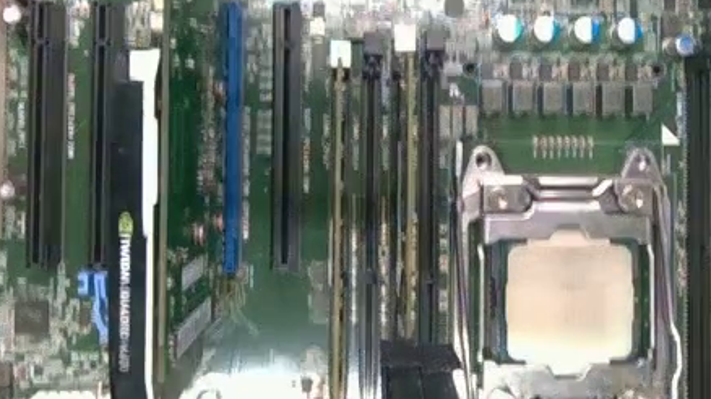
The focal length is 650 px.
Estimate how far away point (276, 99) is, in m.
0.219
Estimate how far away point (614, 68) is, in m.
0.226
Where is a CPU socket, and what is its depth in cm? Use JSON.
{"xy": [564, 265], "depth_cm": 21.7}
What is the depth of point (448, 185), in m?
0.223
